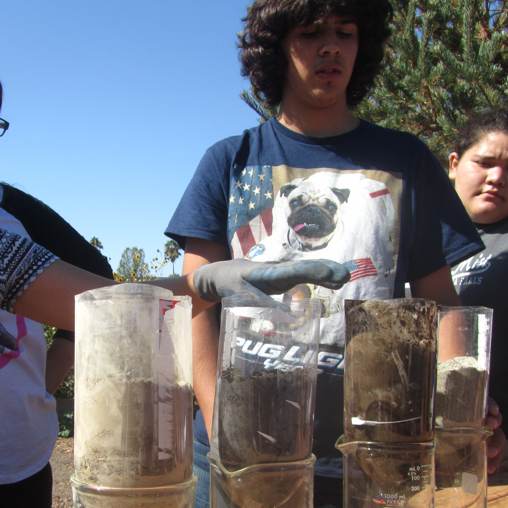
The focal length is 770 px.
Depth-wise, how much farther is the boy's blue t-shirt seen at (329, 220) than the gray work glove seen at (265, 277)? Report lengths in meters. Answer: about 0.273 m
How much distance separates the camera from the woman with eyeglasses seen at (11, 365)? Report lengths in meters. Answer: about 1.325 m
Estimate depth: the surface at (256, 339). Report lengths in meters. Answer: about 0.724 m
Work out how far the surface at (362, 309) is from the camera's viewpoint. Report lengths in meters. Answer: about 0.802 m
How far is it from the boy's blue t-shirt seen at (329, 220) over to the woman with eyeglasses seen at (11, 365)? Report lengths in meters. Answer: about 0.591 m
